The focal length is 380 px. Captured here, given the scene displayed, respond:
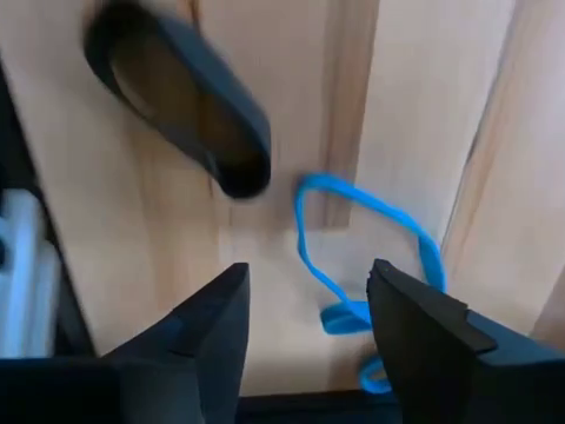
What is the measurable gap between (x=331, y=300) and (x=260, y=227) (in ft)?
0.140

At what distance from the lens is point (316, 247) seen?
13.2cm

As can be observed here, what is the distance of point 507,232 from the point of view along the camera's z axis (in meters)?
0.136

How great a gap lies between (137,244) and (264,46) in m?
0.073

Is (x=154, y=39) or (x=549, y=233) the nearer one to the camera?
(x=154, y=39)

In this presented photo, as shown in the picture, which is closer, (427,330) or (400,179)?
(427,330)

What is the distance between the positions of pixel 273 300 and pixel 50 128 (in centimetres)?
9.1

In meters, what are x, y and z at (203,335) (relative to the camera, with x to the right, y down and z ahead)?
(-0.013, 0.020, 0.063)

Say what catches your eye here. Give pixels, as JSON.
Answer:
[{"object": "black rubber band", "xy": [183, 94]}, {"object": "blue rubber band", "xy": [365, 265]}]

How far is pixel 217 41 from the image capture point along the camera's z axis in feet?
0.315

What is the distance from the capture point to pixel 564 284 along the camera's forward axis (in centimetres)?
15.2

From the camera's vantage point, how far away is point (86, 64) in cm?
9.6

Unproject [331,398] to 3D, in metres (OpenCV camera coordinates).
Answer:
(0.022, 0.084, 0.172)

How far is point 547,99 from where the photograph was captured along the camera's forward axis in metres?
0.112

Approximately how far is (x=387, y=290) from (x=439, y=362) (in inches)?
0.90

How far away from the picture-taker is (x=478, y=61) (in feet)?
0.342

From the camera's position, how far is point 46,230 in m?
0.119

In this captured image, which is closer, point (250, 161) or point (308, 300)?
point (250, 161)
